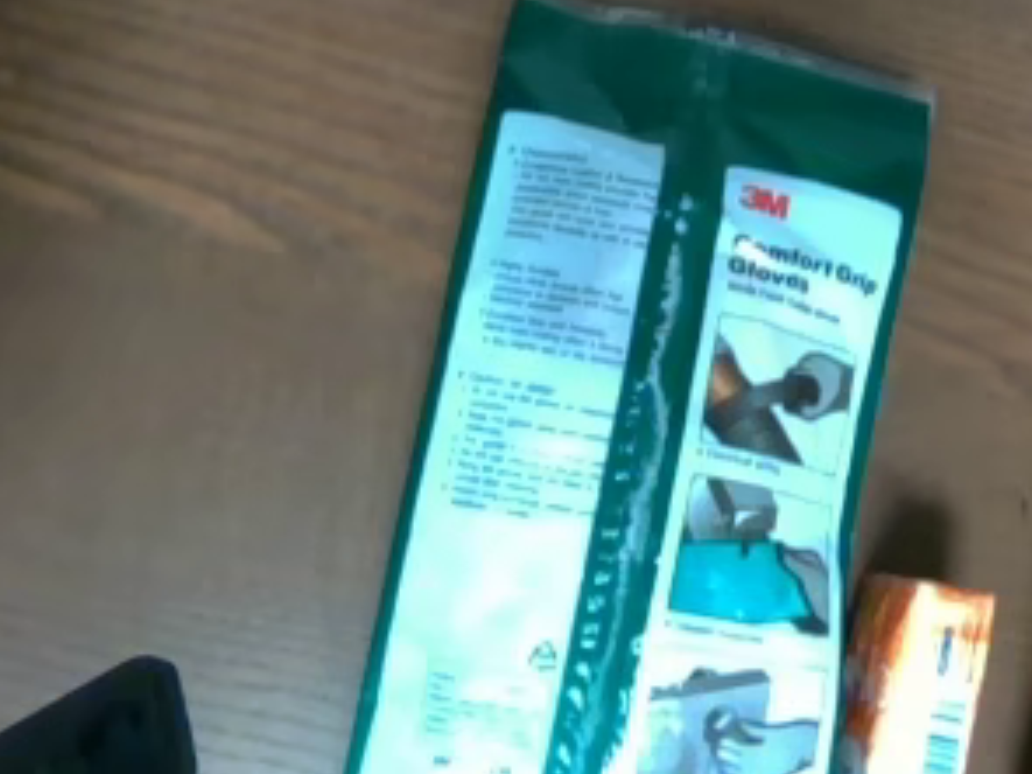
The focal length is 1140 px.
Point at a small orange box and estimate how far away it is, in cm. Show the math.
Location: (918, 618)
Edge pixels: (845, 707), (969, 730)
Size in pixels = √((969 - 845)² + (730 - 707)²) = 126 px
Actual size ≈ 3.5 cm
Depth = focal length × actual size / size in pixels = 1140 × 3.5 / 126 = 31.7 cm
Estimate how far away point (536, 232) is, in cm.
33.3
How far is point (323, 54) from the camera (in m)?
0.378
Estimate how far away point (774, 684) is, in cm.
32.0
